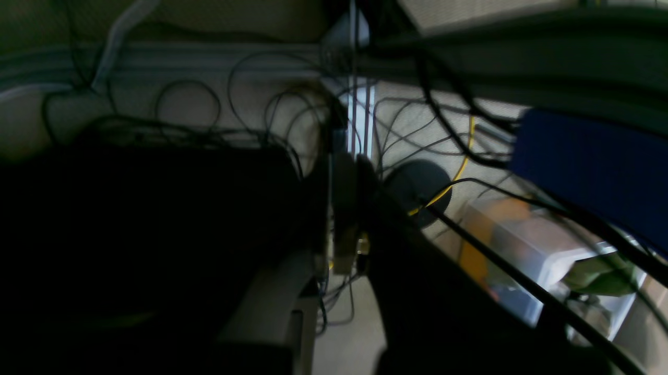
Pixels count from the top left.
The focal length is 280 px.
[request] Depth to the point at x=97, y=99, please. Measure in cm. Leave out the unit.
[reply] 38.1
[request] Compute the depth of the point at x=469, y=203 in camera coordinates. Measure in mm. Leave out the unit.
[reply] 818
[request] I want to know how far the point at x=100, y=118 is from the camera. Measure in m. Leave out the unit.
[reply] 0.392
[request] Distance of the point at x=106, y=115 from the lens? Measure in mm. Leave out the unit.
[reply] 392
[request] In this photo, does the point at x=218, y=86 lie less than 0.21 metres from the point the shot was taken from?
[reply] no
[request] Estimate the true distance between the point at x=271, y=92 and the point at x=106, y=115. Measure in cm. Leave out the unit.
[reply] 23.2
